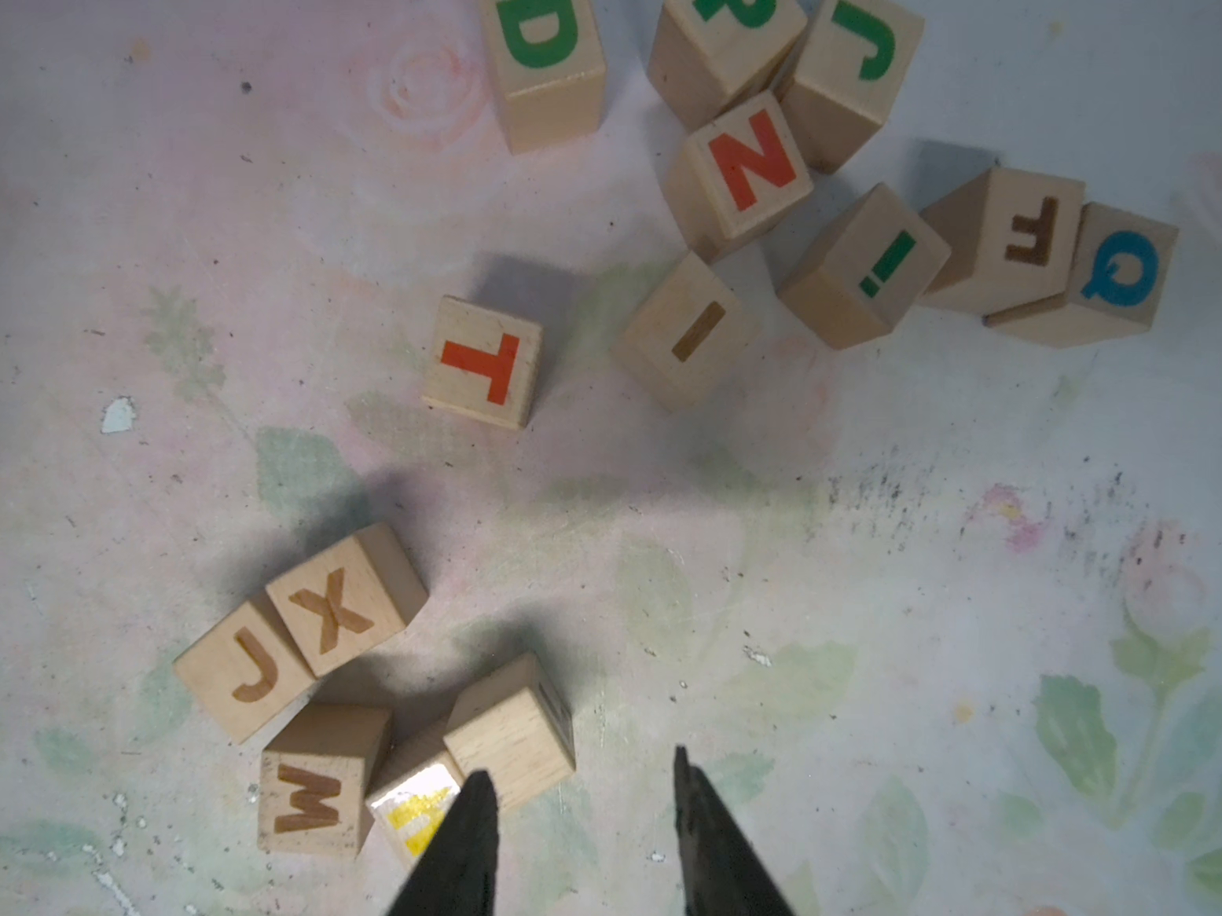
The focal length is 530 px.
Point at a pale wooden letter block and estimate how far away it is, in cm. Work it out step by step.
Position in the image: (322, 757)
Opposite edges: (260, 774), (368, 783)
Size in the image = sqrt((368 - 260)^2 + (783 - 774)^2) = 108 px
Actual size: about 3.1 cm
Depth = focal length * actual size / size in the image = 530 * 3.1 / 108 = 15.2 cm
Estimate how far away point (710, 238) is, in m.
0.162
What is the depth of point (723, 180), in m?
0.150
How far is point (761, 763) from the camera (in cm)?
19.5
